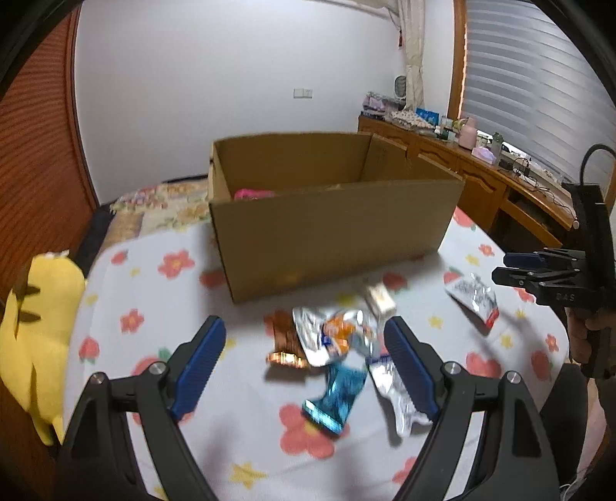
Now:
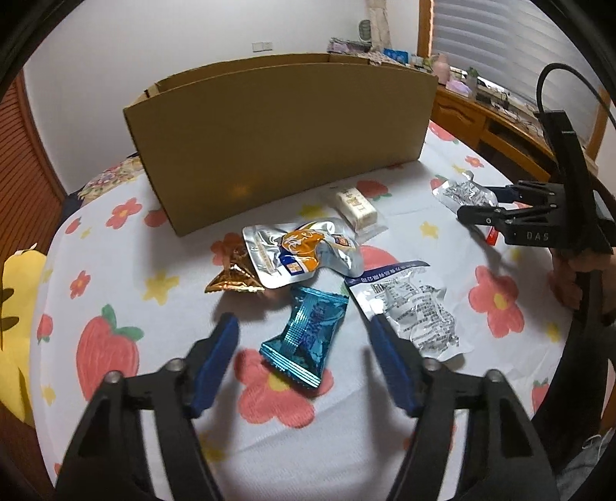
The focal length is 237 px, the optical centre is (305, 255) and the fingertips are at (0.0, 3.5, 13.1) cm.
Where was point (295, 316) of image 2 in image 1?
[331, 386]
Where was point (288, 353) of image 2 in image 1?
[323, 410]
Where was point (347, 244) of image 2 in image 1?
[371, 333]
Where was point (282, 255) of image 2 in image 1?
[323, 337]
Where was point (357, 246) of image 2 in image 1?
[378, 335]
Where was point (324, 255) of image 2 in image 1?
[354, 341]
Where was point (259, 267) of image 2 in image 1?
[306, 346]
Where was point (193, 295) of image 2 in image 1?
[248, 357]
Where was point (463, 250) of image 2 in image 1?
[460, 338]
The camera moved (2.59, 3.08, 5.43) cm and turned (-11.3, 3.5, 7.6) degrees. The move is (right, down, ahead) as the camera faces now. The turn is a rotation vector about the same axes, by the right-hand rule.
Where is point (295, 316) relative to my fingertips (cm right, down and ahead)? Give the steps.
Match in image 1: (331, 386)
Lens distortion: too large to triangulate
Depth by eye ≈ 12.2 cm
Right of the camera = (x − centre x) × depth ÷ focal length = (295 − 305) × 12.2 ÷ 237 = -0.5 cm
Down from the camera = (y − centre y) × depth ÷ focal length = (316 − 255) × 12.2 ÷ 237 = 3.1 cm
From the fingertips = (right, down, depth) − fingertips = (-0.5, 3.1, 12.2) − (0.0, 3.5, 13.1) = (-0.5, -0.4, -0.9) cm
Is that point where the fingertips would close? yes
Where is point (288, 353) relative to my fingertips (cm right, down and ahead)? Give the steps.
Match in image 1: (323, 410)
Lens distortion: too large to triangulate
Depth by eye ≈ 11.3 cm
Right of the camera ≈ -0.9 cm
Down from the camera ≈ 5.0 cm
From the fingertips = (right, down, depth) − fingertips = (-0.9, 5.0, 11.3) − (0.0, 3.5, 13.1) = (-0.9, 1.5, -1.8) cm
Is that point where the fingertips would close? yes
